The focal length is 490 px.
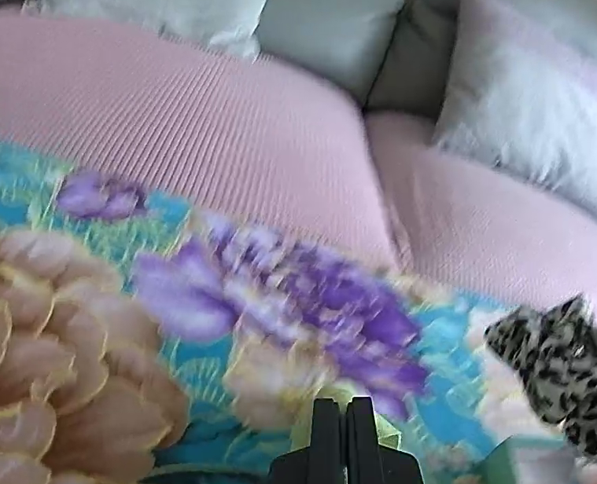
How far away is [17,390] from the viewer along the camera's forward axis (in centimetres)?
19.7

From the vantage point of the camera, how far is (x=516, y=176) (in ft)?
2.473

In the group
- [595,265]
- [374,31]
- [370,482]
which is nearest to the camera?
[370,482]

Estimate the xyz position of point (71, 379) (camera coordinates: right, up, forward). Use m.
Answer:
(-0.115, -0.066, 0.216)

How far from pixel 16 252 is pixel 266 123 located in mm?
348

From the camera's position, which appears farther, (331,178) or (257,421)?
(331,178)

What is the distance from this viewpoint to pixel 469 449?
0.268m

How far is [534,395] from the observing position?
14.4 centimetres

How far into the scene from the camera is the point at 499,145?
2.409 ft

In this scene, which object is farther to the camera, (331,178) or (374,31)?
(374,31)

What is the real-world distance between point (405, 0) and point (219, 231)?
31.21 inches

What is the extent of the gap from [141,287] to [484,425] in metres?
0.240

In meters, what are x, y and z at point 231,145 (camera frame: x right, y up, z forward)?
(-0.067, 0.096, 0.474)

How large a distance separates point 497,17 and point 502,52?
0.092 m

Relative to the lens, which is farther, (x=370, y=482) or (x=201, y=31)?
(x=201, y=31)

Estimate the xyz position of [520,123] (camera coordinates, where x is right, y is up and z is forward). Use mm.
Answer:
(367, 206, 736)

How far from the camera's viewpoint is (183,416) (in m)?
0.225

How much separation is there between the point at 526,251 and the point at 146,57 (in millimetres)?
542

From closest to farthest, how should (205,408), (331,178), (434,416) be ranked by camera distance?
(205,408)
(434,416)
(331,178)

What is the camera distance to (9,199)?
296 mm

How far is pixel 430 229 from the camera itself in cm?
53.8

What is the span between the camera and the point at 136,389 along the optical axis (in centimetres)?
22.7

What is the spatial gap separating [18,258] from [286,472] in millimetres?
243
